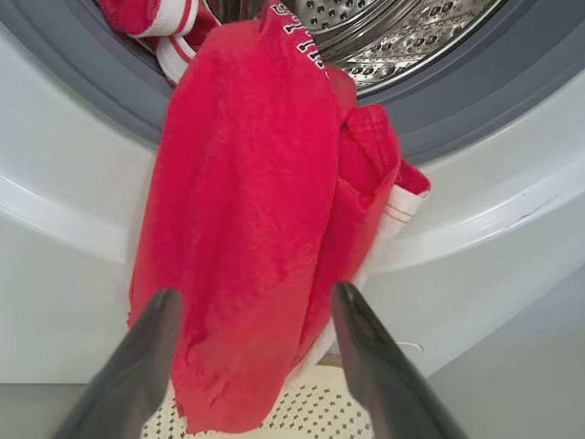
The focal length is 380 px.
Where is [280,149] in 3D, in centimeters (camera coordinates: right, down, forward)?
(-0.6, -3.3, 17.9)

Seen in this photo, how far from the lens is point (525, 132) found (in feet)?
0.75

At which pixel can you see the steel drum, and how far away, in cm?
(391, 3), 46.1 cm

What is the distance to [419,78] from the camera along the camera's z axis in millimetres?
251

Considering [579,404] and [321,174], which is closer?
[321,174]

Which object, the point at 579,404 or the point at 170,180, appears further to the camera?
the point at 579,404

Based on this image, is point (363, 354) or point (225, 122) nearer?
point (363, 354)

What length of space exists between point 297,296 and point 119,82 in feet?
0.46

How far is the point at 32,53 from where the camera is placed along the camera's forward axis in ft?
0.48

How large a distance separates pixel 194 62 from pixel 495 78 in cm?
16.3

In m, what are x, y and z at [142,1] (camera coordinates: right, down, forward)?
(-0.080, -0.116, 0.197)

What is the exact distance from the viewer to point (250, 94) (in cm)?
17.6

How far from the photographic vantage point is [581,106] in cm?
22.1

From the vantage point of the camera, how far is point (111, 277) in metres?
0.24

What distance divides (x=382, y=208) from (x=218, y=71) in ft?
0.35

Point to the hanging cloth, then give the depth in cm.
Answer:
(252, 213), 17.9 cm

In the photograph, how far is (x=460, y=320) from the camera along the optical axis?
1.218 feet

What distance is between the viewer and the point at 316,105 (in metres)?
0.19

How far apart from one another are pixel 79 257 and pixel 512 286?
1.105ft
